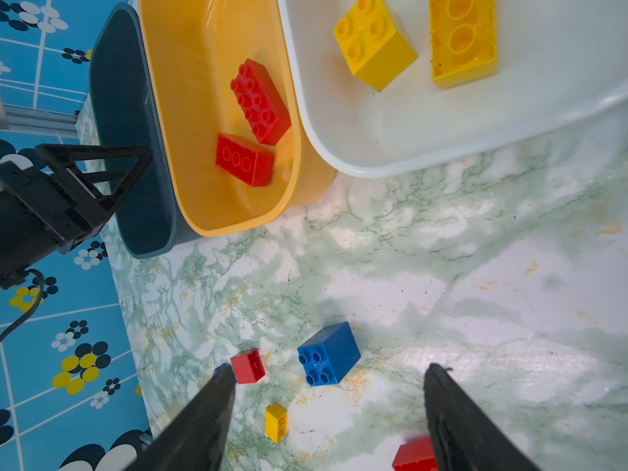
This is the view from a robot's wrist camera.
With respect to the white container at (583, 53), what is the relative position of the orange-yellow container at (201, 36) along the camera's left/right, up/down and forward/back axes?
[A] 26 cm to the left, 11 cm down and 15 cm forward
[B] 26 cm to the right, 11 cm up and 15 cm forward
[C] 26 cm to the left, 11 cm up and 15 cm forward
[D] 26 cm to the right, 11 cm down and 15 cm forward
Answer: C
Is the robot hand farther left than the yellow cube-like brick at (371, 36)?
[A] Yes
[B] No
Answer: A
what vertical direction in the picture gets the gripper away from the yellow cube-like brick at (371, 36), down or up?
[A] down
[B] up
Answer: A
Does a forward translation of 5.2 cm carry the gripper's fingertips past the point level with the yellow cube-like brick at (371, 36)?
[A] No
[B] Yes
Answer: A
